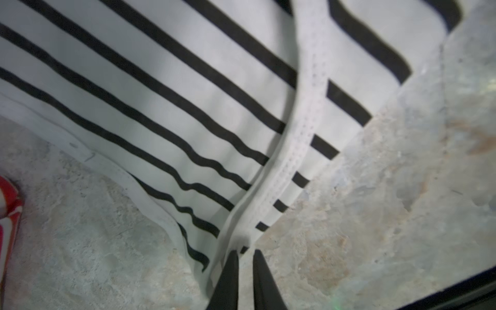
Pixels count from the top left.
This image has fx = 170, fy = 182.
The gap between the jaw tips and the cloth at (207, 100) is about 8 centimeters.
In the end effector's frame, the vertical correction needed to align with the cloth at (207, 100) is 7 centimeters up.
